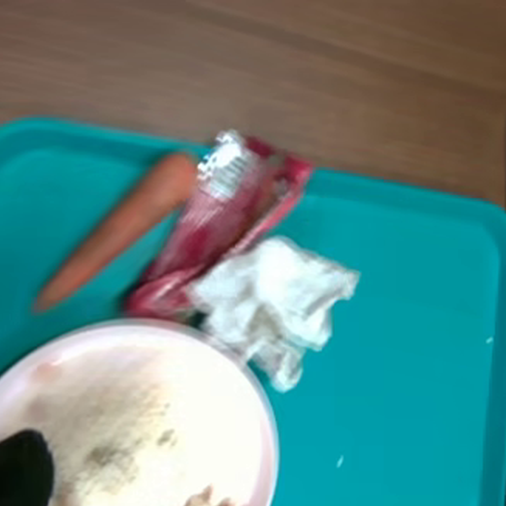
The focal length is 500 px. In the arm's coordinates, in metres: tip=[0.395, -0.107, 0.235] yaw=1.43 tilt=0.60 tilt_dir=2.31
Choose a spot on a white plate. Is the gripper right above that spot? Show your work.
White plate: pixel (110, 335)
Going straight down, the gripper lands at: (135, 334)
Gap right in the image ≈ -0.013 m
Gap up in the image ≈ 0.000 m
Image right, in the arm's axes = (cos(yaw), sin(yaw)) = (cos(1.43), sin(1.43)) = (0.140, 0.990)
Image up, in the arm's axes = (-sin(yaw), cos(yaw)) = (-0.990, 0.140)
Move = gap right × image right + gap up × image up = -0.013 × (0.140, 0.990) + 0.000 × (-0.990, 0.140) = (-0.002, -0.013) m
Target = tip + move = (0.395, -0.107) + (-0.002, -0.013) = (0.393, -0.120) m
Length of the move = √((-0.002)² + (-0.013)²) = 0.013 m
Lined up (within 0.02 m)? 0.013 < 0.02, so yes
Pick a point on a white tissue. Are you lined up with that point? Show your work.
White tissue: pixel (270, 293)
Going straight down, the gripper lands at: (135, 334)
Gap right in the image ≈ 0.075 m
Gap up in the image ≈ 0.025 m
Image right, in the arm's axes = (cos(yaw), sin(yaw)) = (cos(1.43), sin(1.43)) = (0.140, 0.990)
Image up, in the arm's axes = (-sin(yaw), cos(yaw)) = (-0.990, 0.140)
Move = gap right × image right + gap up × image up = 0.075 × (0.140, 0.990) + 0.025 × (-0.990, 0.140) = (-0.014, 0.078) m
Target = tip + move = (0.395, -0.107) + (-0.014, 0.078) = (0.381, -0.029) m
Length of the move = √((-0.014)² + 0.078²) = 0.079 m
Lined up (within 0.02 m)? 0.079 ≥ 0.02, so no
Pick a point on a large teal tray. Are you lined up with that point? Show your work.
Large teal tray: pixel (393, 417)
Going straight down, the gripper lands at: (135, 334)
Gap right in the image ≈ 0.196 m
Gap up in the image ≈ -0.074 m
Image right, in the arm's axes = (cos(yaw), sin(yaw)) = (cos(1.43), sin(1.43)) = (0.140, 0.990)
Image up, in the arm's axes = (-sin(yaw), cos(yaw)) = (-0.990, 0.140)
Move = gap right × image right + gap up × image up = 0.196 × (0.140, 0.990) + (-0.074) × (-0.990, 0.140) = (0.101, 0.184) m
Target = tip + move = (0.395, -0.107) + (0.101, 0.184) = (0.496, 0.077) m
Length of the move = √(0.101² + 0.184²) = 0.210 m
Lined up (within 0.02 m)? 0.210 ≥ 0.02, so no
